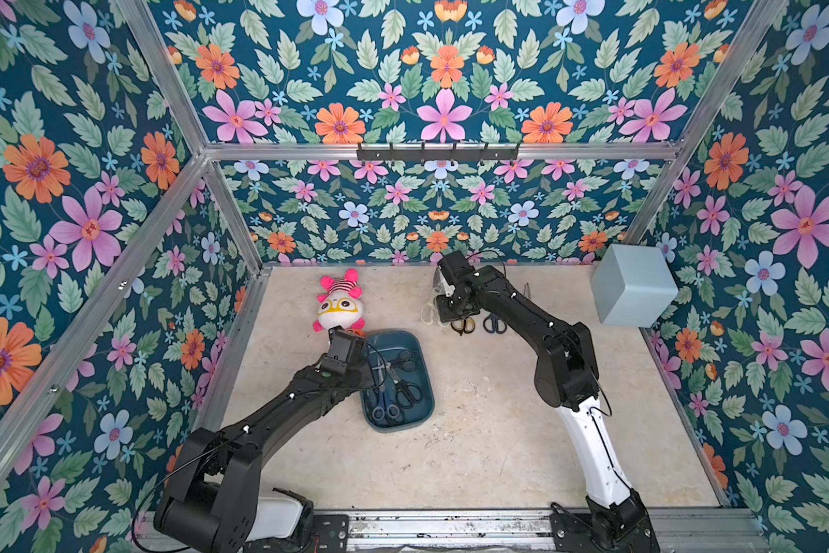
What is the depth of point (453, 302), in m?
0.885
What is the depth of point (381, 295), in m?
1.157
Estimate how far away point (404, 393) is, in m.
0.934
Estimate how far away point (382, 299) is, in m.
1.145
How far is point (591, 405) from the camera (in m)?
0.644
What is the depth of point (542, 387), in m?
0.652
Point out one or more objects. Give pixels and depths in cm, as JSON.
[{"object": "grey cube box", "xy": [632, 285], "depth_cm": 96.7}]
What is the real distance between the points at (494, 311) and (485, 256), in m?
0.549
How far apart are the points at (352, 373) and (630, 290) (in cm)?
72.2
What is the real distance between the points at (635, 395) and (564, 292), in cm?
35.3
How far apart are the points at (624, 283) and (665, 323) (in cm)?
20.7
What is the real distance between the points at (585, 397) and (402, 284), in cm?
66.4
